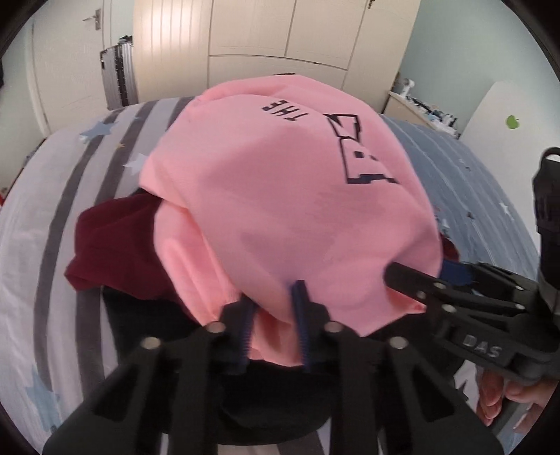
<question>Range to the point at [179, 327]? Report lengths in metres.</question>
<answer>Close to 0.158 metres.</answer>
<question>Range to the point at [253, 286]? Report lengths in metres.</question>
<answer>Close to 0.121 metres.</answer>
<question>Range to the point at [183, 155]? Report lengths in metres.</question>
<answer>Close to 0.140 metres.</answer>
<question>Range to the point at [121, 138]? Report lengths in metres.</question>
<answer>Close to 0.331 metres.</answer>
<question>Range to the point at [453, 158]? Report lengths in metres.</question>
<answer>Close to 0.570 metres.</answer>
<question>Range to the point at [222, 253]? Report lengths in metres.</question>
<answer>Close to 0.128 metres.</answer>
